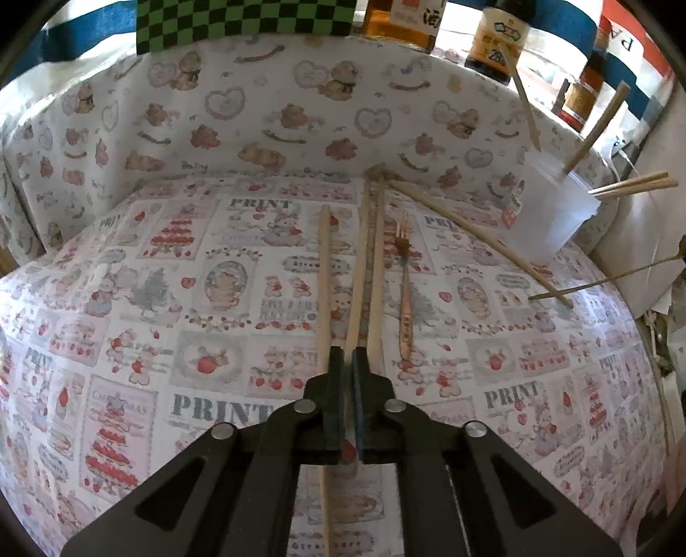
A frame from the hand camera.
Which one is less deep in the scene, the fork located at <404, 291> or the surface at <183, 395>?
surface at <183, 395>
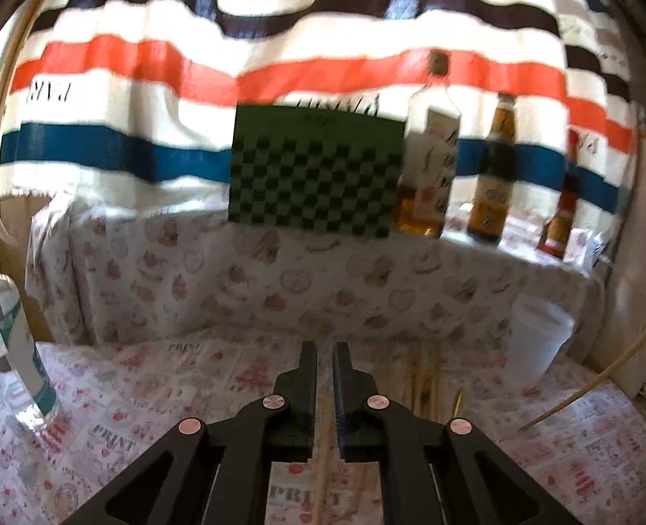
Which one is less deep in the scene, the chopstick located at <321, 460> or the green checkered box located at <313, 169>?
chopstick
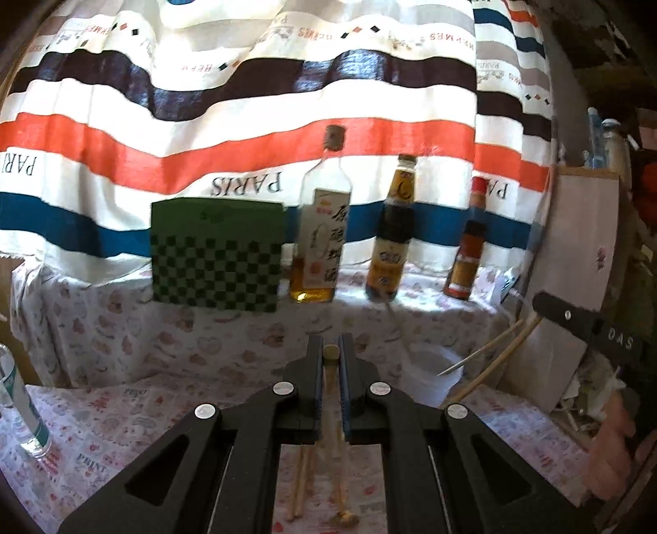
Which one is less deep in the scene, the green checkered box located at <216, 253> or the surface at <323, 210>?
green checkered box located at <216, 253>
